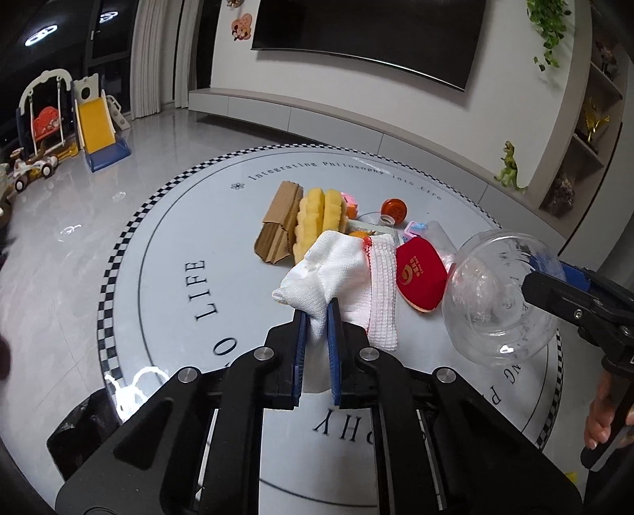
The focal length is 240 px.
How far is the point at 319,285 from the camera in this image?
0.358 ft

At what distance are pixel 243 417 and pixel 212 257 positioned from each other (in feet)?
0.771

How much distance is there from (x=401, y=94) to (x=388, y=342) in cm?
159.7

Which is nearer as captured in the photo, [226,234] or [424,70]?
[226,234]

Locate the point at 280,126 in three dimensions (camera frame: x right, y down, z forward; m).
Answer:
(-0.264, -0.870, 1.503)

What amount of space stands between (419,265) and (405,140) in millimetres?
1152

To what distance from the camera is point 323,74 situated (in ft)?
4.556

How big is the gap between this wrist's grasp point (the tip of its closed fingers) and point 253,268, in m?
0.147

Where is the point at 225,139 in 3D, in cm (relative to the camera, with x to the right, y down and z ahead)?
(-74.8, -91.0, 170.2)

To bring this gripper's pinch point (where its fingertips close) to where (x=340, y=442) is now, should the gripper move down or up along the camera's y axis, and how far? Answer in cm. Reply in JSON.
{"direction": "down", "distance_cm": 10.8}

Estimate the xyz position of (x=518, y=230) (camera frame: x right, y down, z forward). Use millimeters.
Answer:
(1118, -126, 1027)

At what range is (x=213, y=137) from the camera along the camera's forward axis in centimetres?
170.7

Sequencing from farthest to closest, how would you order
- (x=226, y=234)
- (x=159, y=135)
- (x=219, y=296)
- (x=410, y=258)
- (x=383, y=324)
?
(x=159, y=135), (x=226, y=234), (x=410, y=258), (x=219, y=296), (x=383, y=324)

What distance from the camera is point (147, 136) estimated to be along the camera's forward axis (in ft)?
5.412

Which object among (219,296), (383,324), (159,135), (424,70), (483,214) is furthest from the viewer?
(159,135)

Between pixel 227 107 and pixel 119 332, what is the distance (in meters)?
1.991

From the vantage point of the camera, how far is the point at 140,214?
0.932 feet

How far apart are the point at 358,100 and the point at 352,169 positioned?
123.4 cm

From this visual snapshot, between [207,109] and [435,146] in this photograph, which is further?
[207,109]

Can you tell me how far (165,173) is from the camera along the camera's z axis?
3.873 ft

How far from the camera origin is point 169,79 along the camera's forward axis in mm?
2253

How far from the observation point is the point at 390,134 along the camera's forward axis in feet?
3.879

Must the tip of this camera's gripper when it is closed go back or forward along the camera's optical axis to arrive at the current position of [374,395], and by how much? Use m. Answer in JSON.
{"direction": "back", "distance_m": 0.069}

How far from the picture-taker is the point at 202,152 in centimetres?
145.4

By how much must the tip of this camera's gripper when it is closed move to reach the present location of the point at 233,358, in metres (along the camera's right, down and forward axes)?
(-0.070, 0.052, 0.050)

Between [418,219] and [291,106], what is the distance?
53.39 inches

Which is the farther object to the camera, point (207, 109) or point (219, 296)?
point (207, 109)
